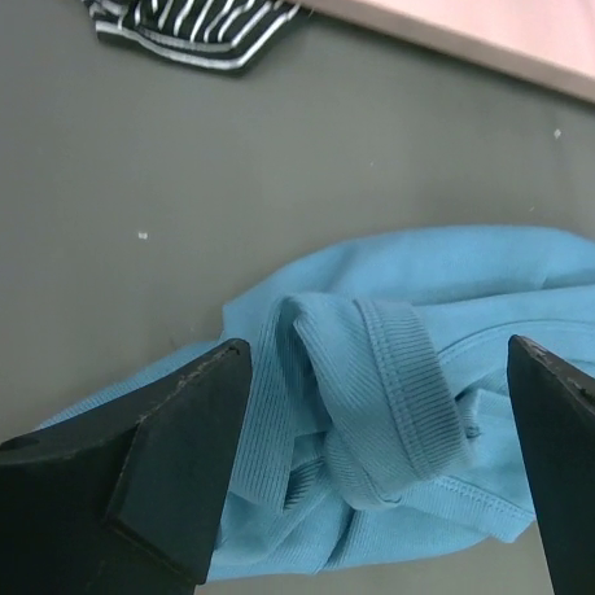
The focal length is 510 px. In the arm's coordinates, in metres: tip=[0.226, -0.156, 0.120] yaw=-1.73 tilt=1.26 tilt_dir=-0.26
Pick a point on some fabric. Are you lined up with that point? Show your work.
Fabric: pixel (380, 449)
Where the gripper would land, going straight down: (370, 354)
Gap right in the image ≈ 0.006 m
Gap up in the image ≈ -0.027 m
Image right, in the arm's axes = (cos(yaw), sin(yaw)) = (cos(-1.73), sin(-1.73)) = (-0.159, -0.987)
Image up, in the arm's axes = (-sin(yaw), cos(yaw)) = (0.987, -0.159)
Move = gap right × image right + gap up × image up = 0.006 × (-0.159, -0.987) + (-0.027) × (0.987, -0.159) = (-0.028, -0.002) m
Target = tip + move = (0.226, -0.156) + (-0.028, -0.002) = (0.198, -0.158) m
Distance to move = √((-0.028)² + (-0.002)²) = 0.028 m
Lined up (within 0.02 m)? 0.028 ≥ 0.02, so no
